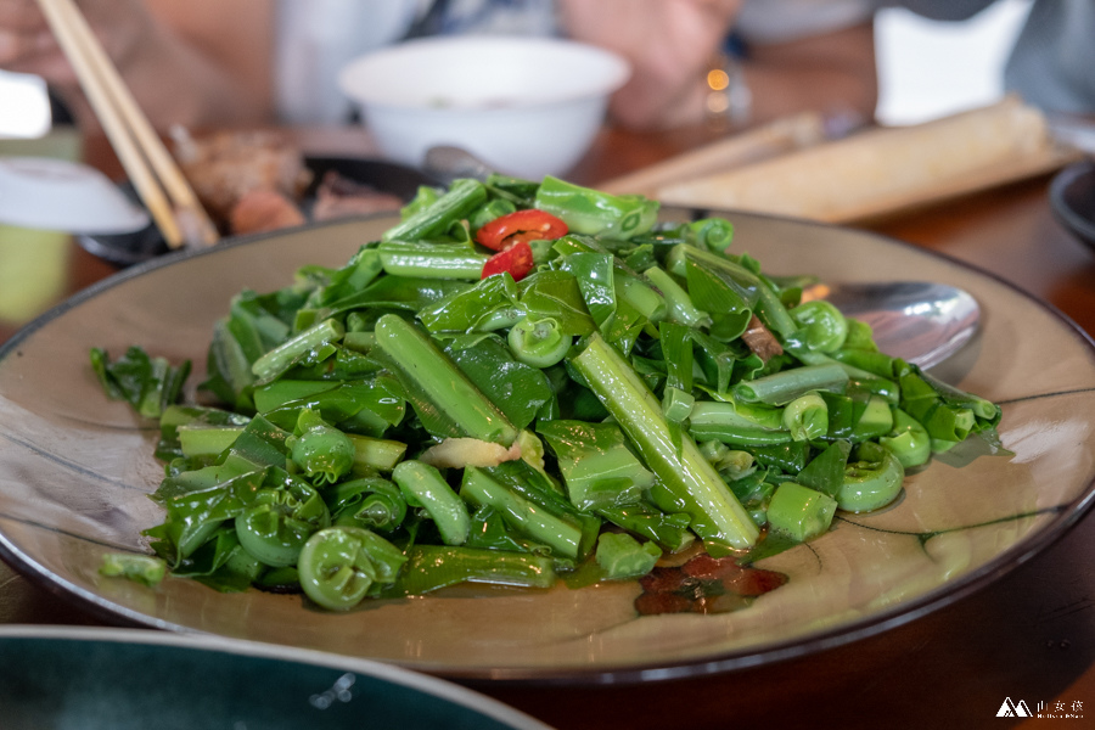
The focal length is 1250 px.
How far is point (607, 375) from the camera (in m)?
0.28
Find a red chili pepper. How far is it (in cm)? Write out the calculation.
Pixel: (520, 229)
Edge pixels: (476, 236), (565, 223)
Apparent span = sqrt((565 - 476)^2 + (236 - 223)^2) = 90 px
Actual span: about 2.2 cm
Depth = focal length * actual span / apparent span = 1250 * 2.2 / 90 = 30.6 cm
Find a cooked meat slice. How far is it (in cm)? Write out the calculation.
Pixel: (263, 212)
Edge pixels: (229, 215), (299, 209)
Apparent span = sqrt((299 - 229)^2 + (215 - 209)^2) = 70 px
Actual span: about 2.5 cm
Depth = focal length * actual span / apparent span = 1250 * 2.5 / 70 = 44.6 cm
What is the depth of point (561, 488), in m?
0.28
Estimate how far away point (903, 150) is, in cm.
46.4
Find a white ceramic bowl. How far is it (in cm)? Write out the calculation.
Pixel: (487, 100)
Edge pixels: (343, 90), (606, 102)
Apparent span = sqrt((606 - 343)^2 + (102 - 90)^2) = 263 px
Actual span: about 11.1 cm
Depth = focal length * actual span / apparent span = 1250 * 11.1 / 263 = 52.8 cm
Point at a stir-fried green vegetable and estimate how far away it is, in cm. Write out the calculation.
Pixel: (523, 408)
Edge pixels: (116, 396), (998, 408)
Apparent span = sqrt((998 - 116)^2 + (408 - 396)^2) = 882 px
Actual span: about 20.1 cm
Depth = focal length * actual span / apparent span = 1250 * 20.1 / 882 = 28.5 cm
